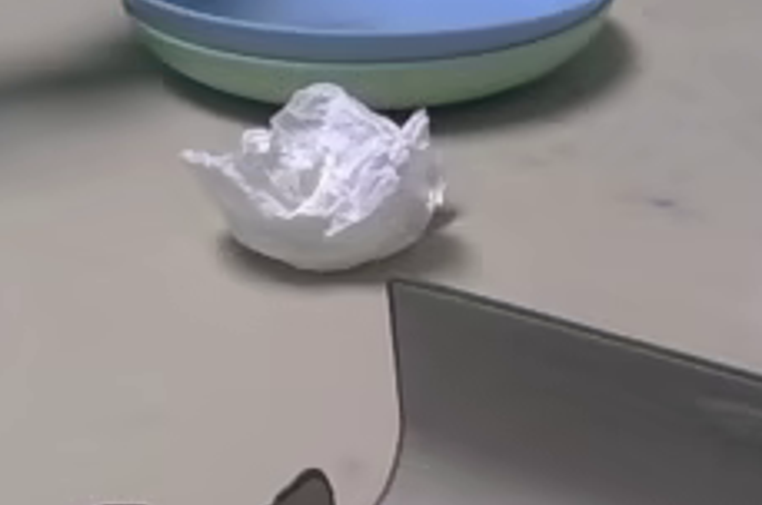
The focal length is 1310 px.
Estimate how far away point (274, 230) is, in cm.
36.2
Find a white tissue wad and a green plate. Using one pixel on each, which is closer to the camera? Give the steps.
White tissue wad: pixel (334, 191), depth ≈ 35.6 cm
Green plate: pixel (417, 84), depth ≈ 43.6 cm
Depths: 35.6 < 43.6
Closer to the camera: white tissue wad
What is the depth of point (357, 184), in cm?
35.5
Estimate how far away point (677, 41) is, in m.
0.540
